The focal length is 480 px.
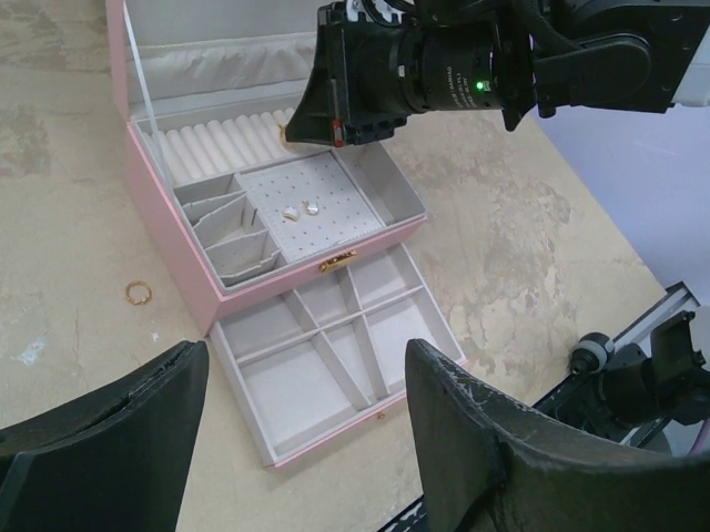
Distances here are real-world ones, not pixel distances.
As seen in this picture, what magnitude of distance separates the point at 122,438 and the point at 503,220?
623 millimetres

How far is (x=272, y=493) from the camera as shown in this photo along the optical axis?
36.7 cm

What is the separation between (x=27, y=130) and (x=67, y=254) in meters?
0.13

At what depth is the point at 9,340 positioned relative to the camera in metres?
0.34

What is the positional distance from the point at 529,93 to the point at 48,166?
39.7 cm

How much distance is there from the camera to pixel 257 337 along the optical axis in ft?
1.35

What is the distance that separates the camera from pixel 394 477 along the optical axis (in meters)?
0.42

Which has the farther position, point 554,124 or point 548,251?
point 554,124

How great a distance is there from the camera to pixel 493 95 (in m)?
0.29

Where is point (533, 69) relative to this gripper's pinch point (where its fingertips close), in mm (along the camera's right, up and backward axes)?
(119, 141, -135)

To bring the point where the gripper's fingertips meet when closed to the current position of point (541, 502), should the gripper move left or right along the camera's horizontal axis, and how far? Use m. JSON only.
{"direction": "right", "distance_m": 0.038}

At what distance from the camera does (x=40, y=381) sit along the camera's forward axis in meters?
0.33

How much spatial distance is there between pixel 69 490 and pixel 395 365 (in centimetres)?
41.1

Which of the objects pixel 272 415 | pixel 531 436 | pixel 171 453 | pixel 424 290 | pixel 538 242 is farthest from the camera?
pixel 538 242

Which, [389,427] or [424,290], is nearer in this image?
[389,427]

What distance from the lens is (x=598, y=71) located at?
0.25 meters

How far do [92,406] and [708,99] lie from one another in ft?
1.03

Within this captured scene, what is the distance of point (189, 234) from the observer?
1.142ft

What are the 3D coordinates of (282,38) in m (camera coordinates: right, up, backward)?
(-0.067, 0.209, -0.434)

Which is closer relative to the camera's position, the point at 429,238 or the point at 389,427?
the point at 389,427

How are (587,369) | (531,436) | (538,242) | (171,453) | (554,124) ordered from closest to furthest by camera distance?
(531,436) → (171,453) → (587,369) → (538,242) → (554,124)

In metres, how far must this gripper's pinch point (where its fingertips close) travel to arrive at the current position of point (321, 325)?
0.30

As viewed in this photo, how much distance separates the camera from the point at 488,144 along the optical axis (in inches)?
28.37

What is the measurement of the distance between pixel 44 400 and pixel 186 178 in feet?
0.65

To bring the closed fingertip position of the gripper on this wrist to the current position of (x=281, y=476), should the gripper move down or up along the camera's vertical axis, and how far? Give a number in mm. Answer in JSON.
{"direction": "down", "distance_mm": 142}

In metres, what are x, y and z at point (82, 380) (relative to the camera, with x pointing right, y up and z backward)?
(-0.205, -0.086, -0.345)

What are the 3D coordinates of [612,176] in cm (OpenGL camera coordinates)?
(40.4, 14.0, -76.8)
